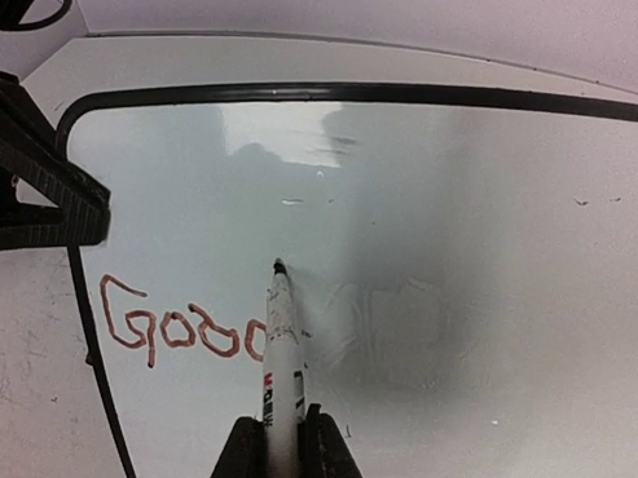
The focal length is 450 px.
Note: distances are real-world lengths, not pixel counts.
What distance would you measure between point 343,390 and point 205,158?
0.313 feet

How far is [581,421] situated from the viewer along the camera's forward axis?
0.153 meters

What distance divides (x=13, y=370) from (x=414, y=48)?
1.984 ft

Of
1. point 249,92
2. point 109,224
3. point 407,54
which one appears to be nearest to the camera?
point 249,92

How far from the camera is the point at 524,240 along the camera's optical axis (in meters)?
0.131

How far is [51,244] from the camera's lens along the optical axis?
141mm

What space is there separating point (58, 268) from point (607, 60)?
67.6 centimetres

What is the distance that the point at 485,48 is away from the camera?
0.538m

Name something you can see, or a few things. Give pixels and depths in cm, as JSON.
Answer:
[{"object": "slim white marker", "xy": [284, 346], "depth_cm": 11.4}]

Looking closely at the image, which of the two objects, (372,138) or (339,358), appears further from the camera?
(339,358)

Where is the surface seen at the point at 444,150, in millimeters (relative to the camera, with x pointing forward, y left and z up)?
(125, -37, 25)

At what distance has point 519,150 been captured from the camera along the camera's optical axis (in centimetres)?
12.2

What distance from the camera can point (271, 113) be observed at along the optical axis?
0.414ft

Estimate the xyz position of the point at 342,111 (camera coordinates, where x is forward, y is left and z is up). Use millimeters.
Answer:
(124, -7, 36)

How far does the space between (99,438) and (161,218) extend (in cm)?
20.0

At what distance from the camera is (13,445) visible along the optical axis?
0.243m

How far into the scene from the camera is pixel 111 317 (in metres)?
0.159

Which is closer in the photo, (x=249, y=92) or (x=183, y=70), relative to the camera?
(x=249, y=92)
